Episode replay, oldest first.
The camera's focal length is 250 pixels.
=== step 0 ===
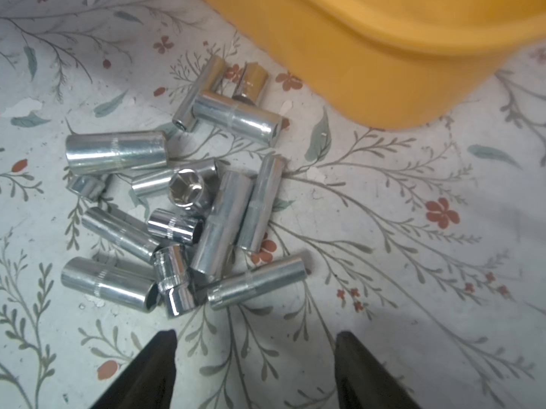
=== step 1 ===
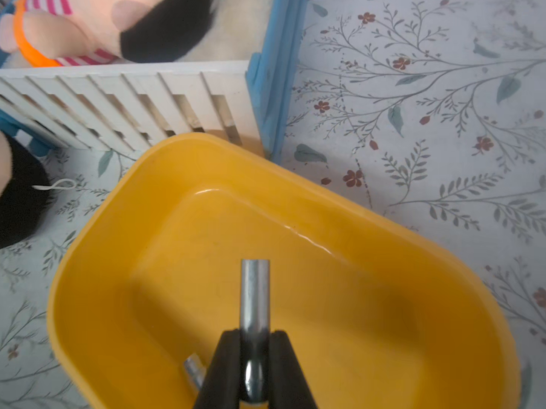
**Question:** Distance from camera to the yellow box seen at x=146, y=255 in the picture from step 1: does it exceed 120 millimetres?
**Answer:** Yes.

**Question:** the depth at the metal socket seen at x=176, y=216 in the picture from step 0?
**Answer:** 127 millimetres or so.

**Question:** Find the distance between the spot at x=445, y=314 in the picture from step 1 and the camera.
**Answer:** 157 millimetres, roughly.

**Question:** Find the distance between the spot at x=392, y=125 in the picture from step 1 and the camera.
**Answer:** Depth: 245 millimetres.

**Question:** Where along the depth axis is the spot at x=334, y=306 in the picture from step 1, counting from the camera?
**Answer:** Approximately 192 millimetres.

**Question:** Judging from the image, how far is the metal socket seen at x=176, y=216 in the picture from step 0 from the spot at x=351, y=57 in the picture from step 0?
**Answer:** ~104 millimetres

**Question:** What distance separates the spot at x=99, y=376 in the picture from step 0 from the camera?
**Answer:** Its depth is about 118 millimetres.

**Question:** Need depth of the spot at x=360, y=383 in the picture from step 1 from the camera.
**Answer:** It's about 174 millimetres away.

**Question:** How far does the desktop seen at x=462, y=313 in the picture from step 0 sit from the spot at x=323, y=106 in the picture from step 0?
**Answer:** They're about 117 millimetres apart.

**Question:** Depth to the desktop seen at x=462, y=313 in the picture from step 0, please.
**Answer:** Around 119 millimetres.

